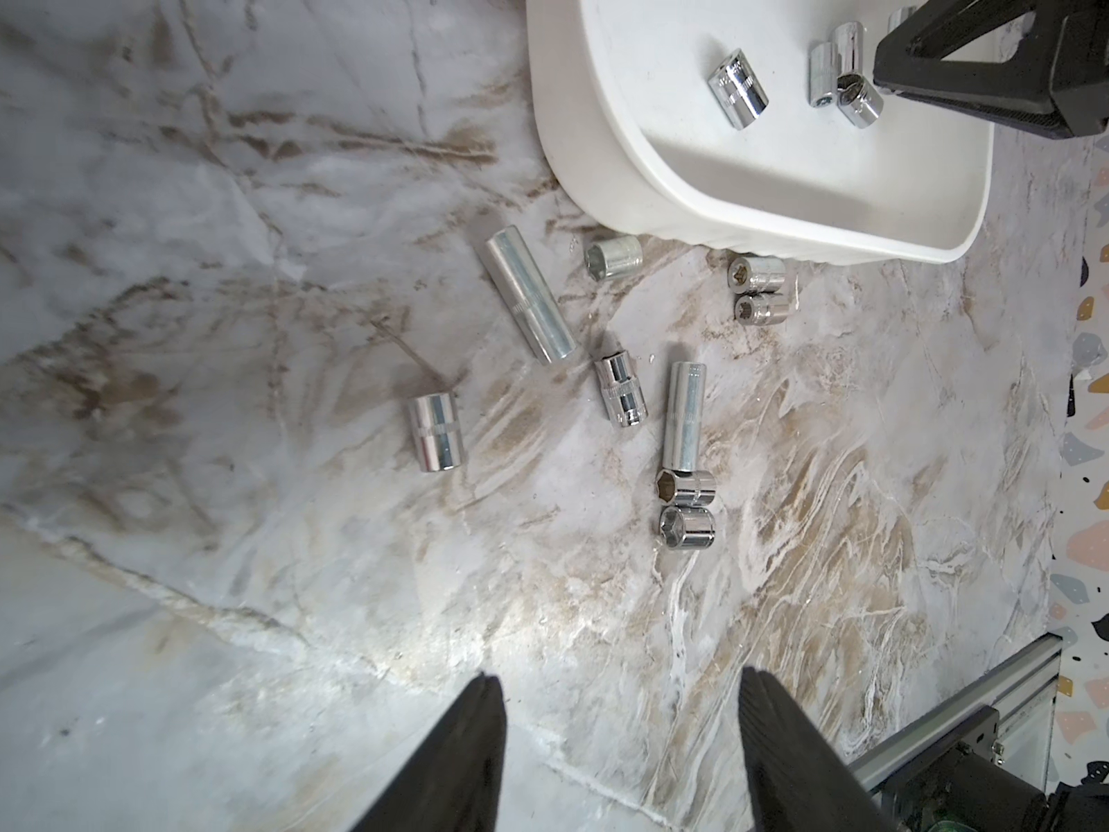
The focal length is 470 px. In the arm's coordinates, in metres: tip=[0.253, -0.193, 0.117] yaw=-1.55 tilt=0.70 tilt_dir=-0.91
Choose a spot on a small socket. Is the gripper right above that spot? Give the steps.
Small socket: at (754, 272)
Where the gripper would land: (474, 556)
Error right in the picture ≈ 0.133 m
Error up in the picture ≈ 0.114 m
Picture right, in the arm's axes = (cos(yaw), sin(yaw)) = (cos(-1.55), sin(-1.55)) = (0.021, -1.000)
Picture up, in the arm's axes = (-sin(yaw), cos(yaw)) = (1.000, 0.021)
Move = error right · picture right + error up · picture up = 0.133 · (0.021, -1.000) + 0.114 · (1.000, 0.021) = (0.117, -0.131) m
Goal = tip + move = (0.253, -0.193) + (0.117, -0.131) = (0.370, -0.324) m
Length of the move = √(0.117² + (-0.131)²) = 0.176 m
Lined up (within 0.02 m)? 0.176 ≥ 0.02, so no
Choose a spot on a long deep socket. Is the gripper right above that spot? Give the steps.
Long deep socket: at (504, 252)
Where the gripper would land: (474, 556)
Error right in the picture ≈ 0.009 m
Error up in the picture ≈ 0.105 m
Picture right, in the arm's axes = (cos(yaw), sin(yaw)) = (cos(-1.55), sin(-1.55)) = (0.021, -1.000)
Picture up, in the arm's axes = (-sin(yaw), cos(yaw)) = (1.000, 0.021)
Move = error right · picture right + error up · picture up = 0.009 · (0.021, -1.000) + 0.105 · (1.000, 0.021) = (0.105, -0.007) m
Goal = tip + move = (0.253, -0.193) + (0.105, -0.007) = (0.358, -0.200) m
Length of the move = √(0.105² + (-0.007)²) = 0.105 m
Lined up (within 0.02 m)? 0.105 ≥ 0.02, so no
